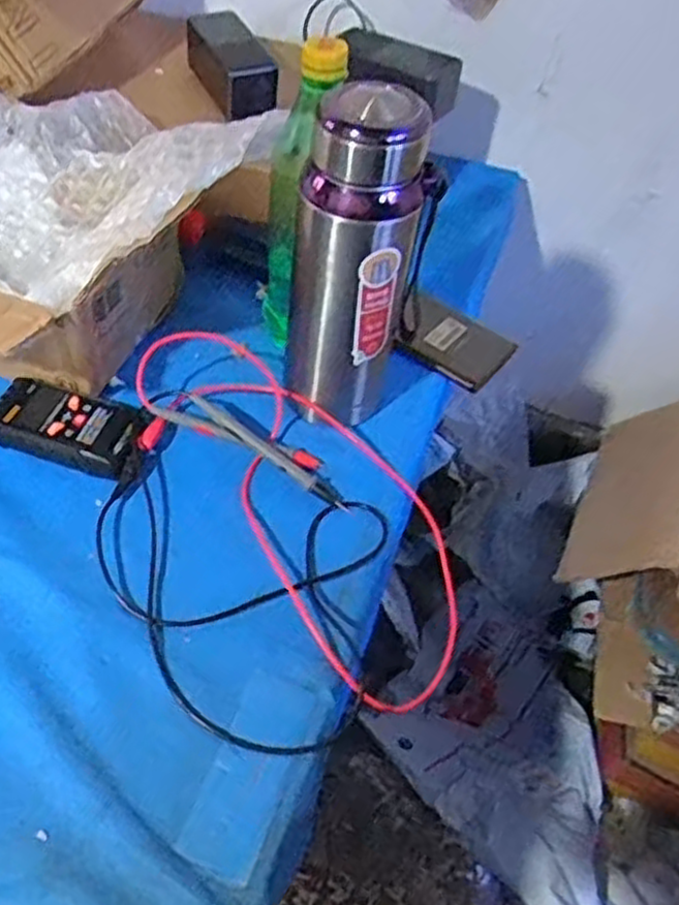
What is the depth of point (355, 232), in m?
0.499
